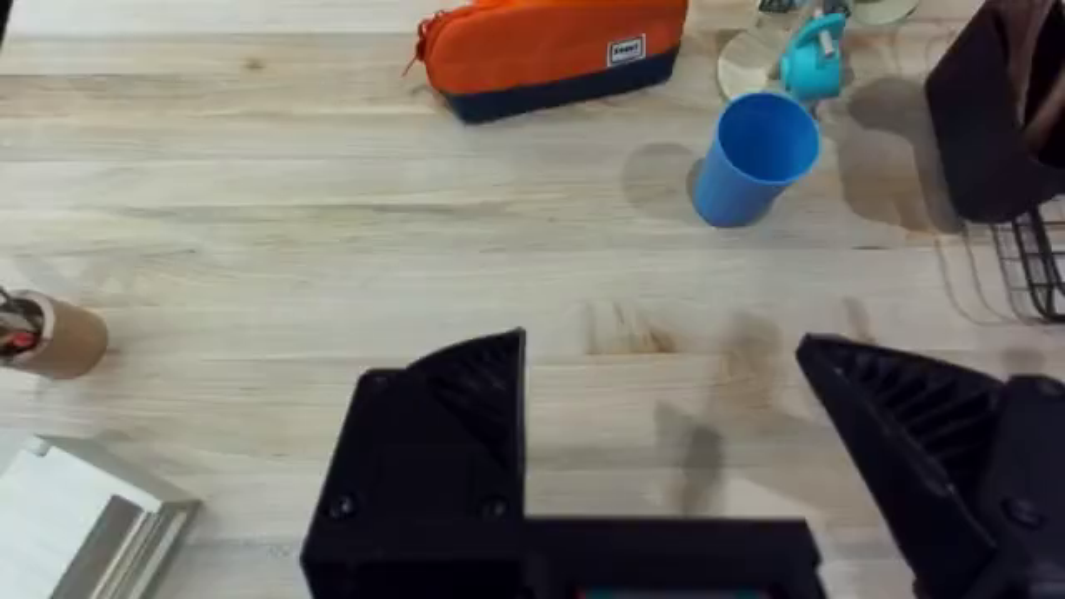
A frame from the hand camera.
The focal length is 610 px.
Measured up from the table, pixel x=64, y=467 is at 0.047 m.
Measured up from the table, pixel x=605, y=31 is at 0.072 m.
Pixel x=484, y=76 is 0.054 m above the table.
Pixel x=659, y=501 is 0.000 m above the table.
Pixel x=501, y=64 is 0.062 m above the table.
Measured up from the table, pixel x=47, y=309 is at 0.050 m.
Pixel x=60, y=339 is 0.039 m above the table.
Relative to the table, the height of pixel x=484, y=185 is 0.000 m.
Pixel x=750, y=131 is 0.068 m above the table.
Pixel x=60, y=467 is 0.047 m above the table.
